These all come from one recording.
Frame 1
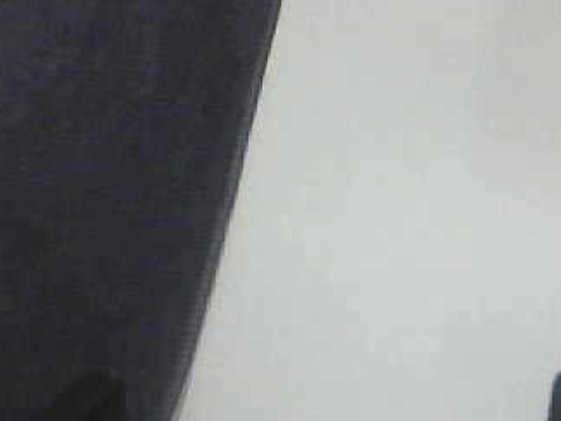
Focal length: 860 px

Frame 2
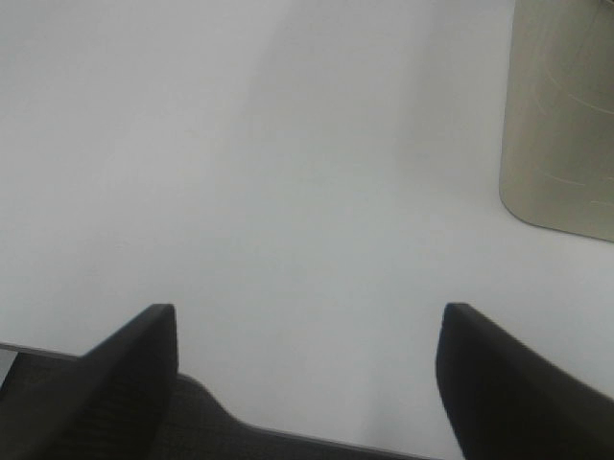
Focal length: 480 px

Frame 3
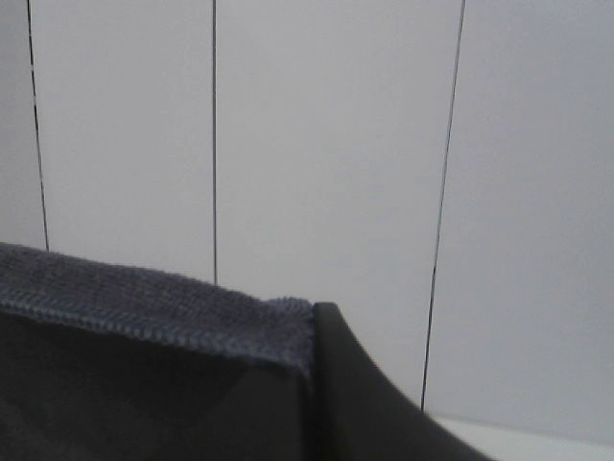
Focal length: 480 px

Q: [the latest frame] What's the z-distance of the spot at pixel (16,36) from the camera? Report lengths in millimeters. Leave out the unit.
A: 750
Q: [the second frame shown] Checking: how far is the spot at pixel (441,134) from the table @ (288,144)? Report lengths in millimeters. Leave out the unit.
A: 142
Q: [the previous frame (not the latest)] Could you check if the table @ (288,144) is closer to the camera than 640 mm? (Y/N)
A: Y
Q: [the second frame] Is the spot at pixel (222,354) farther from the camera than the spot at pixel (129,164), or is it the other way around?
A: spot at pixel (129,164)
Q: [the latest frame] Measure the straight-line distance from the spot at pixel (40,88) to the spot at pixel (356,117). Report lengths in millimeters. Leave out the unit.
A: 505
